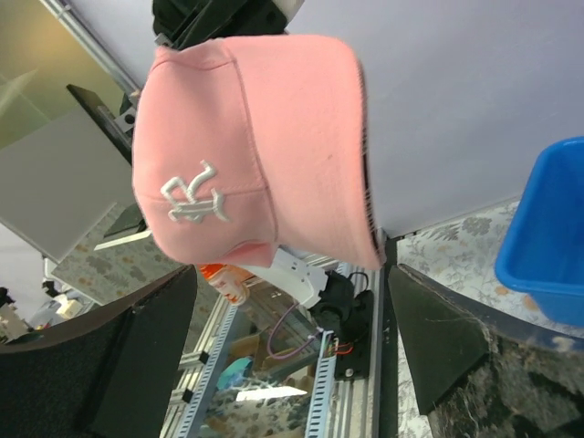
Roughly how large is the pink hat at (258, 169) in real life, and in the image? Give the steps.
Actual span ≈ 17.8 cm
Edges: (258, 36), (258, 265)
Apparent span = 265 - 36 = 229 px
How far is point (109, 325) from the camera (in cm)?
8.5
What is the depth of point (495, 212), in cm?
74.0
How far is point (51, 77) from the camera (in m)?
1.578
